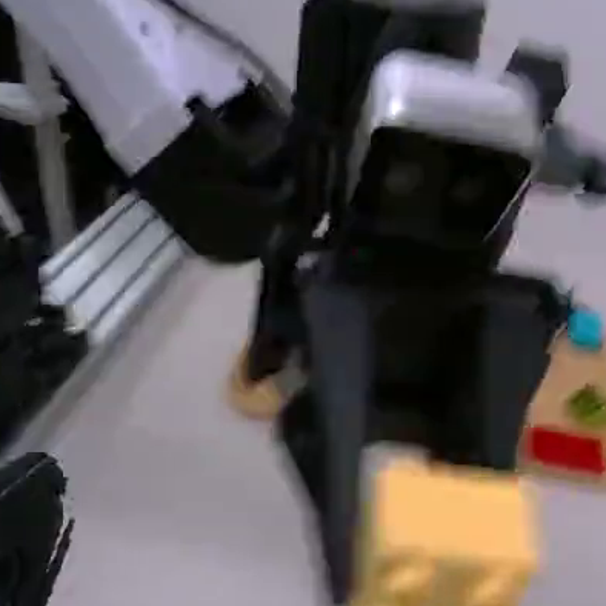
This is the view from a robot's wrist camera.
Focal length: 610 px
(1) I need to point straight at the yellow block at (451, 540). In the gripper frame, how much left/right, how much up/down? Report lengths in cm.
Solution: 1.9 centimeters to the right and 2.5 centimeters down
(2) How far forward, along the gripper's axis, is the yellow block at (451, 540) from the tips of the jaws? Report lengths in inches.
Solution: About 0.4 inches
